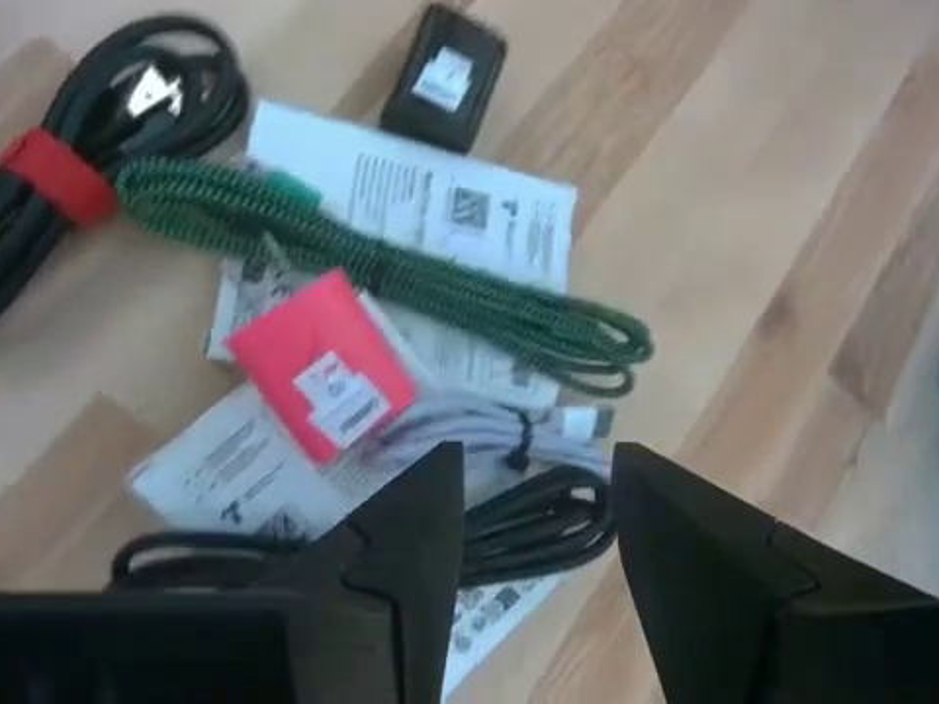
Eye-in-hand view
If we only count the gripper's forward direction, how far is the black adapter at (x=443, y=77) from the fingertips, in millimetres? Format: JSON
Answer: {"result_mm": 127}
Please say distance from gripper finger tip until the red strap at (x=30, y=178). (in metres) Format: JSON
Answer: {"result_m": 0.157}
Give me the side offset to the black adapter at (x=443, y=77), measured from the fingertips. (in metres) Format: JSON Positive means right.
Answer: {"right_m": -0.023}
